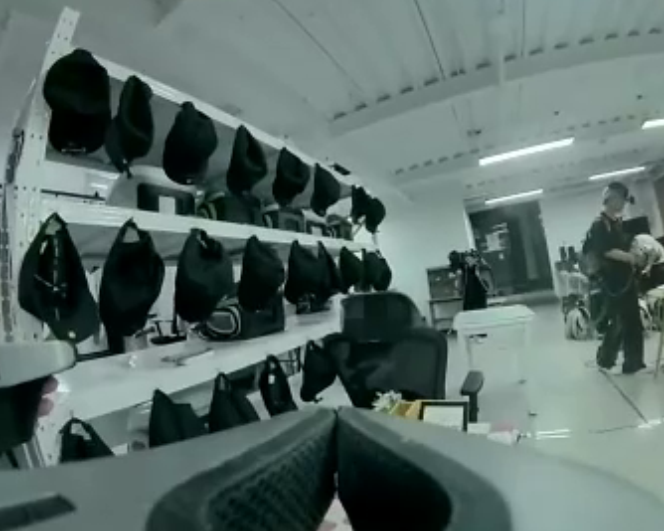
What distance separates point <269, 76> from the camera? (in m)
I'd say 2.11 m.
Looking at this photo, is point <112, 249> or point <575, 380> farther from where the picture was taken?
Looks like point <575, 380>.
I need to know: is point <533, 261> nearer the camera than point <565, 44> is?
no
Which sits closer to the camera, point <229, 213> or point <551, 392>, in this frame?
That's point <229, 213>.
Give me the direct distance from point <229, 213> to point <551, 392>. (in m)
Approximately 2.82 m.
